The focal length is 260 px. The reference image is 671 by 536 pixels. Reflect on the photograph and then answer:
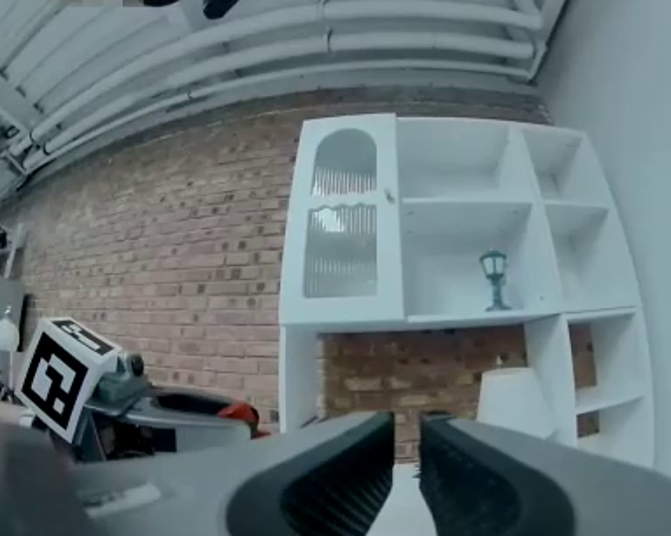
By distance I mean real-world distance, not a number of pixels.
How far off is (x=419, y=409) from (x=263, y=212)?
99.1 cm

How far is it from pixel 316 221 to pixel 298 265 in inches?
5.10

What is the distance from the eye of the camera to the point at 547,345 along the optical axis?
55.6cm

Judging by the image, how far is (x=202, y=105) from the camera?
155.5 cm

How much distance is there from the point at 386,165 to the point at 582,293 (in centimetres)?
83.2

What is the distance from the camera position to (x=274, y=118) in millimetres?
1369

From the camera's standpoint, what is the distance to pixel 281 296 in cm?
66.8

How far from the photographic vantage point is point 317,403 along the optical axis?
0.872 meters

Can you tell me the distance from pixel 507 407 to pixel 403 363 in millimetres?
390

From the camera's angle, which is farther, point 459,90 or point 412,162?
point 459,90

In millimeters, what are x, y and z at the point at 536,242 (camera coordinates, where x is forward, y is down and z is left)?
(599, -77, -557)

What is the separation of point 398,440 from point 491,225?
31.19 inches

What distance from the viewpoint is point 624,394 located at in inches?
15.80

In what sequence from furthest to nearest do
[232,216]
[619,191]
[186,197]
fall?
[186,197] → [232,216] → [619,191]

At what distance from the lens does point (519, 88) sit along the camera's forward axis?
1164mm

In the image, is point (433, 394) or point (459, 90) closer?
point (433, 394)

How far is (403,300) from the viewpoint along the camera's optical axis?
1.952 ft

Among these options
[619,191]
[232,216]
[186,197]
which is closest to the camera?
[619,191]

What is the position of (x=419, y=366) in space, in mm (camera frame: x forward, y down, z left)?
(834, 341, -275)

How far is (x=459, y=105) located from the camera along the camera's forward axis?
117.4 centimetres

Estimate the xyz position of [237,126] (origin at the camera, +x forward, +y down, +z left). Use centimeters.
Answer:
(140.8, -77.1, 57.2)

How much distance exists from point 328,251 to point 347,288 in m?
0.111

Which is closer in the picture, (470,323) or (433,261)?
(470,323)
